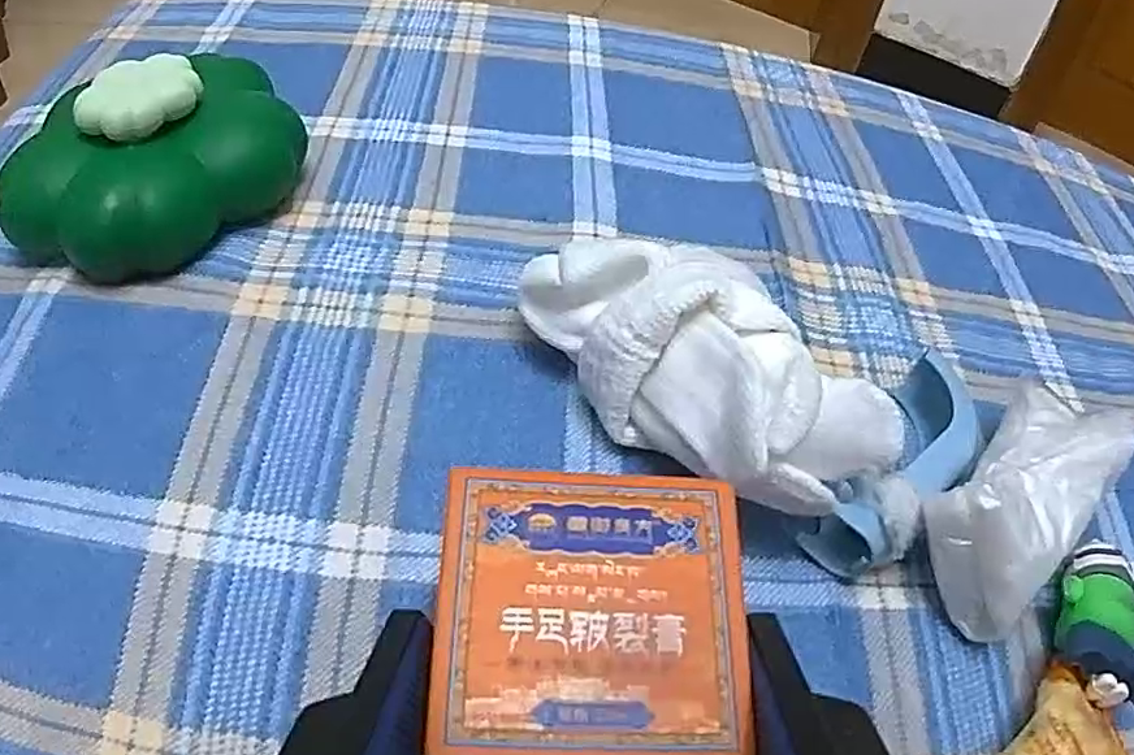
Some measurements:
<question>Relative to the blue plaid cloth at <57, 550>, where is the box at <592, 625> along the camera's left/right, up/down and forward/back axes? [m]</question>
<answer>Right: 0.113 m, then down: 0.001 m, then back: 0.033 m.</answer>
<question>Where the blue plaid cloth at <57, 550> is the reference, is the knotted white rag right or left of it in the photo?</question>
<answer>Right.</answer>
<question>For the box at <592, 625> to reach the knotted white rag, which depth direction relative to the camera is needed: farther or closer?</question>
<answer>Farther.</answer>
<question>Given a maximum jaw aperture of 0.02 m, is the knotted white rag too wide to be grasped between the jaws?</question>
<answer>Yes.</answer>
